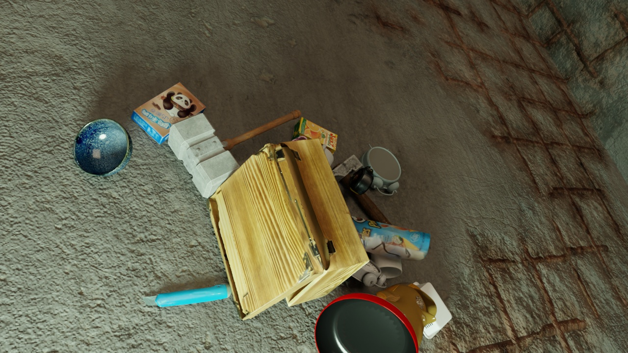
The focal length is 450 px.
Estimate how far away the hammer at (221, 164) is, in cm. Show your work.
Edge pixels: (201, 196), (298, 110)
Physical size parallel to the image plane ≈ 29.7 cm
Size in the image = sqrt((298 - 201)^2 + (196 - 110)^2) = 130 px
Distance = focal length * physical size / size in the image = 450 * 29.7 / 130 = 102.8 cm
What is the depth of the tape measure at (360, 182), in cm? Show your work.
Edge pixels: (361, 167), (361, 194)
Physical size parallel to the image plane ≈ 7.1 cm
Size in the image = 194 - 167 = 27 px
Distance = focal length * physical size / size in the image = 450 * 7.1 / 27 = 118.3 cm
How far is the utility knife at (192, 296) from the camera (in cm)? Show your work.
Edge pixels: (145, 303), (230, 290)
Physical size parallel to the image plane ≈ 16.4 cm
Size in the image = sqrt((230 - 145)^2 + (303 - 290)^2) = 86 px
Distance = focal length * physical size / size in the image = 450 * 16.4 / 86 = 85.8 cm
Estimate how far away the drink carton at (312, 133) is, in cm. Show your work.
Edge pixels: (294, 127), (337, 142)
Physical size parallel to the image plane ≈ 12.4 cm
Size in the image = sqrt((337 - 294)^2 + (142 - 127)^2) = 46 px
Distance = focal length * physical size / size in the image = 450 * 12.4 / 46 = 121.3 cm
